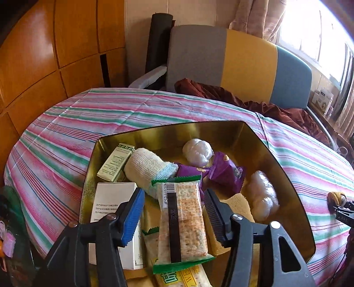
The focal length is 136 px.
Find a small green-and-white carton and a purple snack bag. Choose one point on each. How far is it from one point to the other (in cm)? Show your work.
Small green-and-white carton: at (115, 162), depth ≈ 19.0 cm
Purple snack bag: at (223, 174), depth ≈ 18.2 cm
Offset in the image plane ≈ 15.8 cm
Depth offset = 19.0 − 18.2 = 0.8 cm
Total distance = √(offset in the image plane² + depth offset²) = √(15.8² + 0.8²) = 15.8 cm
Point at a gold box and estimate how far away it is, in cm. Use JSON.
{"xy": [271, 169], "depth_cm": 17.5}
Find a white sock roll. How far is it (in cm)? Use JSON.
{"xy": [148, 169], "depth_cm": 17.1}
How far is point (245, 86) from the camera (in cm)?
72.3
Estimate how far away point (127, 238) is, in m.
0.068
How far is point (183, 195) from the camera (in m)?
0.142
